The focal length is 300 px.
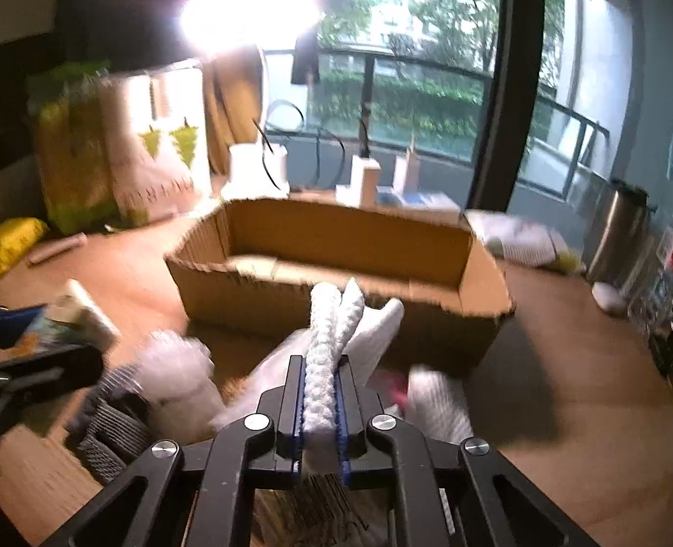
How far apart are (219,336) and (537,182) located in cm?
227.4

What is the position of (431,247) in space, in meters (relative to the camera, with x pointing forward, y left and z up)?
(0.300, -0.098, 0.027)

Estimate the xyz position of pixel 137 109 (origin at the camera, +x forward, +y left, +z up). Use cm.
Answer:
(28.0, 24.5, 21.1)

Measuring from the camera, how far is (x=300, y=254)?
12.84 inches

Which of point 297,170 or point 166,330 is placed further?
point 297,170

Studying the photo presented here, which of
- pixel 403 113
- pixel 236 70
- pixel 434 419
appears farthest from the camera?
pixel 403 113

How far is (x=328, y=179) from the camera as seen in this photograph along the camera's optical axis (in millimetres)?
550

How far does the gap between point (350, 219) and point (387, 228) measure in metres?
0.039

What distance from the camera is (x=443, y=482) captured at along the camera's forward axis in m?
0.062

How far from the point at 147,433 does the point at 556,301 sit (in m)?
0.444

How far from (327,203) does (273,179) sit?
0.191 meters

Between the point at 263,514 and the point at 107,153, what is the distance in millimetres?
433

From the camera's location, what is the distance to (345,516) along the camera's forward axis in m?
0.109

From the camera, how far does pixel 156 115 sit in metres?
0.302

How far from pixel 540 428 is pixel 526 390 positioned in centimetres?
3.8

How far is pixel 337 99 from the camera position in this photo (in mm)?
528

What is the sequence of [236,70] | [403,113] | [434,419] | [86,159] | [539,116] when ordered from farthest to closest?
[539,116]
[403,113]
[236,70]
[86,159]
[434,419]

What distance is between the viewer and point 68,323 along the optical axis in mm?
81

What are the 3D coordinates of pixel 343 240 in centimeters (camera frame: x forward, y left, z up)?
(31.2, -0.8, 3.4)

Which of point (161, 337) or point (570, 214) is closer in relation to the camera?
point (161, 337)

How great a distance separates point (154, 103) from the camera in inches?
11.65

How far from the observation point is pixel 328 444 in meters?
0.085

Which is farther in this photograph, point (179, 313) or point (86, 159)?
point (86, 159)
